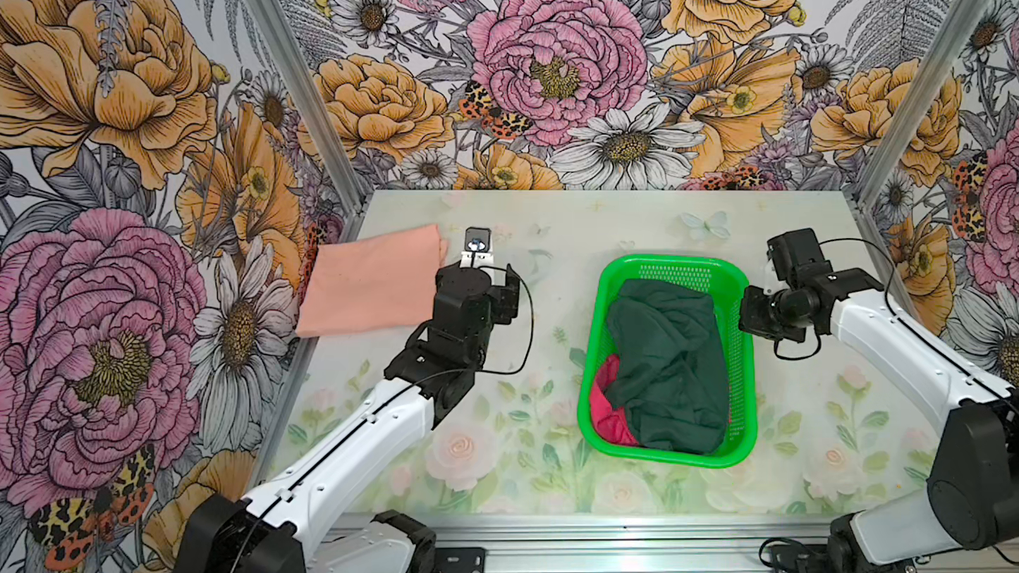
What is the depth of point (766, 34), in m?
0.98
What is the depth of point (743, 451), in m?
0.77
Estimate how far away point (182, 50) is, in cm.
74.4
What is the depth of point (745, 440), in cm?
77.6
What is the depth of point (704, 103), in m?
1.10
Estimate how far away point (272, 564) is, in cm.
39.3
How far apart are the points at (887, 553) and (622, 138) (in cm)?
84.1
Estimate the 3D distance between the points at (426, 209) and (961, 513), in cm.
110.0
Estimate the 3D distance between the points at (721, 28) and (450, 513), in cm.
93.2
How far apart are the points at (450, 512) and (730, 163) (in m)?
0.89
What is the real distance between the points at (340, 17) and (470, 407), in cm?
72.2
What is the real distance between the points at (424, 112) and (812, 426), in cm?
93.6
